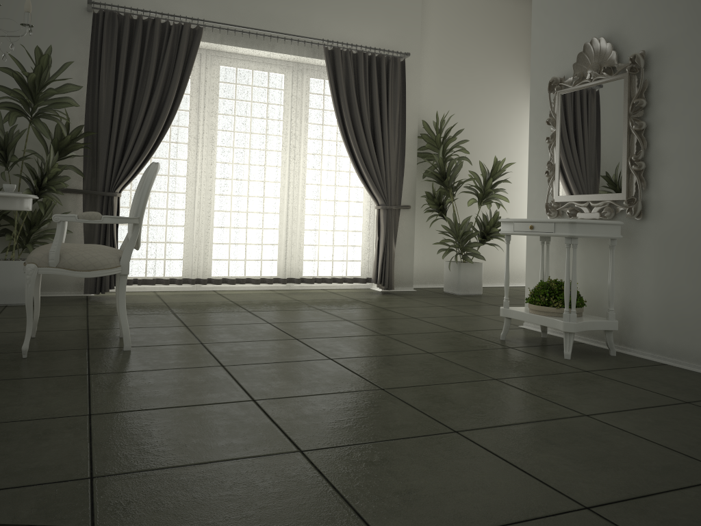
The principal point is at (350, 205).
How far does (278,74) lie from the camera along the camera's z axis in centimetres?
624

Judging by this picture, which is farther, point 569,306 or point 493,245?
point 493,245

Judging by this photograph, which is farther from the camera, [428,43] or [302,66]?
[428,43]

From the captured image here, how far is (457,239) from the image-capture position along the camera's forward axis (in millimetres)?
6576

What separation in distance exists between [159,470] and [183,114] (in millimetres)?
4592

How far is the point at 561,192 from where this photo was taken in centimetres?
419

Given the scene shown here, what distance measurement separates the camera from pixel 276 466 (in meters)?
1.80

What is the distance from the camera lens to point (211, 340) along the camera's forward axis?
3.66 m

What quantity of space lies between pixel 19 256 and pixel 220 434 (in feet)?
12.5

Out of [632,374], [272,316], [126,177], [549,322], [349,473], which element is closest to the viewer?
[349,473]

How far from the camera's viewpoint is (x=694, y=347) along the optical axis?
3.30 m

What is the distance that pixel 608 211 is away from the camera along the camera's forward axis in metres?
3.80

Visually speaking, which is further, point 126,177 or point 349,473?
point 126,177

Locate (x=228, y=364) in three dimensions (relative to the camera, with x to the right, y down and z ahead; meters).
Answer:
(-0.62, 0.80, 3.07)

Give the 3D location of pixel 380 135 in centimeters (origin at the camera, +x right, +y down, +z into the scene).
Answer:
(33, -76, 649)

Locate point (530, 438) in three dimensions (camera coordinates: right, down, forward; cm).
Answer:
(63, 82, 212)

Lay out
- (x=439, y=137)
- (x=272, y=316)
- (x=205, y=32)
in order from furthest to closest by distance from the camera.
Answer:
1. (x=439, y=137)
2. (x=205, y=32)
3. (x=272, y=316)

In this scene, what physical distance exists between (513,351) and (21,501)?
2798 mm

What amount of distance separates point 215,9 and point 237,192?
1.85 m

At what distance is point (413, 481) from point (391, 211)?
4885 mm

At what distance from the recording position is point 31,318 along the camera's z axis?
3.07 metres

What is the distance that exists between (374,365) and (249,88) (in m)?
3.82

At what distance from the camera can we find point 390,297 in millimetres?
6186
